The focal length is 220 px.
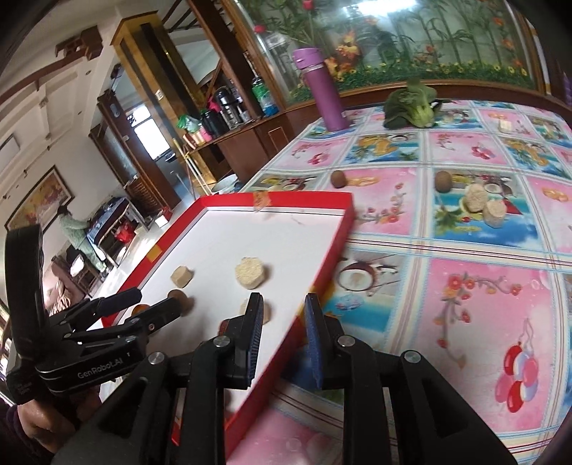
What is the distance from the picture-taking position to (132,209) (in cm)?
307.1

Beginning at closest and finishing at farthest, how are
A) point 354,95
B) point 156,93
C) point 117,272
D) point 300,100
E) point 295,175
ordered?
point 295,175 < point 354,95 < point 300,100 < point 156,93 < point 117,272

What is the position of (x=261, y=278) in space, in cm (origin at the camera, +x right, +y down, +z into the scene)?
(-2.0, 3.2, 19.5)

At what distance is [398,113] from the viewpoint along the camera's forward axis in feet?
1.063

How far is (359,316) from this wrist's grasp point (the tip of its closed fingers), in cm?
5.9

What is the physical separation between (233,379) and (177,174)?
14.378 ft

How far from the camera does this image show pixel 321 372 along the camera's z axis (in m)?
0.065

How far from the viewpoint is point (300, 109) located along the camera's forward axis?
1.237m

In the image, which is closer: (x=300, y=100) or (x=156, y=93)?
(x=300, y=100)

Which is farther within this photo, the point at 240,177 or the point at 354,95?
the point at 240,177

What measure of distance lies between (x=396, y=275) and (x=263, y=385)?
0.125m

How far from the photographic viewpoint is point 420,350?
0.107m

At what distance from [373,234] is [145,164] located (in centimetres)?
375.6

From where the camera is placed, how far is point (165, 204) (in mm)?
3271

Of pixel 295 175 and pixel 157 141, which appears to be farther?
pixel 157 141

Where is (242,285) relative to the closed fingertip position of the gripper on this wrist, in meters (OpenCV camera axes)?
(-0.040, 0.004, 0.071)

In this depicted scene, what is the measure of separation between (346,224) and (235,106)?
70.24 inches

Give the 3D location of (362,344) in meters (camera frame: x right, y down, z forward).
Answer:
(0.030, 0.039, 0.073)

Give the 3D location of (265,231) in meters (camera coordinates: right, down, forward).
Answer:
(-0.021, -0.012, 0.258)

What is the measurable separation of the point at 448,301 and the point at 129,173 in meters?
4.841

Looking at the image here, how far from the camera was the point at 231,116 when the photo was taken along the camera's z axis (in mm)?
1565

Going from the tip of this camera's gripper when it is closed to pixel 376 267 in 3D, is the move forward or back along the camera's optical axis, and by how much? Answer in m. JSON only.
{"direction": "forward", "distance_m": 0.040}

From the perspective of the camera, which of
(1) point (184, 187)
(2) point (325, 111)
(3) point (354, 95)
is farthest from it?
(1) point (184, 187)

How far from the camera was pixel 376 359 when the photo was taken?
69 mm

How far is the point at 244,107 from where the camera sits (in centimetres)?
147.2

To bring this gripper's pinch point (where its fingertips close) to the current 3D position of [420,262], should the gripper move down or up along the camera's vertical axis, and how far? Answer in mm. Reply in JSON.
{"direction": "up", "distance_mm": 20}

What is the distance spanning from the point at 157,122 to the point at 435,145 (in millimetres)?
2402
